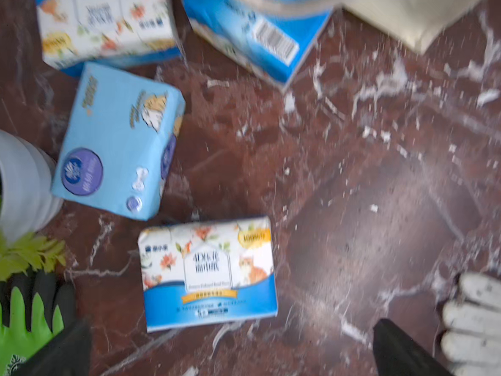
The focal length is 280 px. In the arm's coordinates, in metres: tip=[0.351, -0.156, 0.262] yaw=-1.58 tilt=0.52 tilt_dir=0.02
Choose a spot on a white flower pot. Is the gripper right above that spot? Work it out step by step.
White flower pot: at (20, 176)
Spot straight below the gripper: (238, 240)
Error right in the image ≈ -0.195 m
Error up in the image ≈ 0.057 m
Image right, in the arm's axes = (cos(yaw), sin(yaw)) = (cos(-1.58), sin(-1.58)) = (-0.009, -1.000)
Image up, in the arm's axes = (-sin(yaw), cos(yaw)) = (1.000, -0.009)
Move = error right × image right + error up × image up = -0.195 × (-0.009, -1.000) + 0.057 × (1.000, -0.009) = (0.059, 0.194) m
Target = tip + move = (0.351, -0.156) + (0.059, 0.194) = (0.410, 0.038) m
Length of the move = √(0.059² + 0.194²) = 0.203 m
Lined up (within 0.02 m)? 0.203 ≥ 0.02, so no
